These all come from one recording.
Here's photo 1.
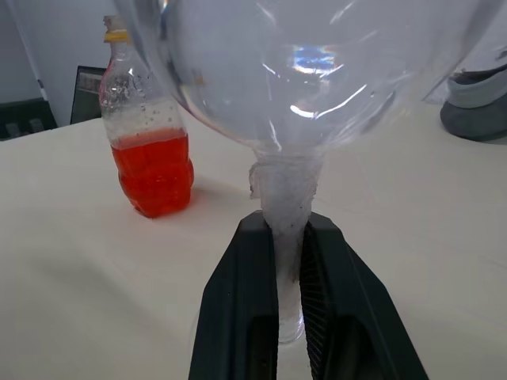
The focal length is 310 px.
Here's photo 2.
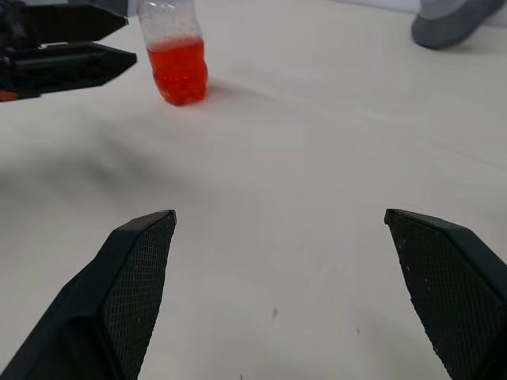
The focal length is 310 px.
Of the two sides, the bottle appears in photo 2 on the left.
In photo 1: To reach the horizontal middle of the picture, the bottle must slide right.
